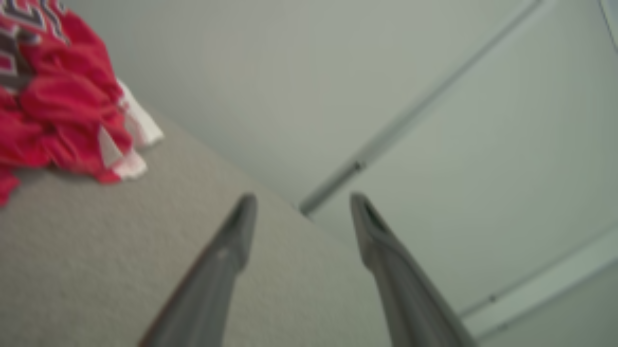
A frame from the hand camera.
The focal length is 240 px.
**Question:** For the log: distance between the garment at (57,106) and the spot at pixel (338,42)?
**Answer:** 22.8 inches

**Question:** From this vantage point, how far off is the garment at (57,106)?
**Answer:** 6.9 inches

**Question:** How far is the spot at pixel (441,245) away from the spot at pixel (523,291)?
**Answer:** 21.2 inches

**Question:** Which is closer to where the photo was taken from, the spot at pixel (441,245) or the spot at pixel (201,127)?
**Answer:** The spot at pixel (201,127)

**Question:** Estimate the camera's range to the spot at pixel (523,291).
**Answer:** 42.0 inches

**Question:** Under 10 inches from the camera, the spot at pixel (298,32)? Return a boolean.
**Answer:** False

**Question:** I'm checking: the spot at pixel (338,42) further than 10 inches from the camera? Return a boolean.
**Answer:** True

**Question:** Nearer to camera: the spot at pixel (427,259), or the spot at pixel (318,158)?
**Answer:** The spot at pixel (318,158)

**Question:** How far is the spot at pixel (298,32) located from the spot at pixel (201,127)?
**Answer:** 14.3 inches

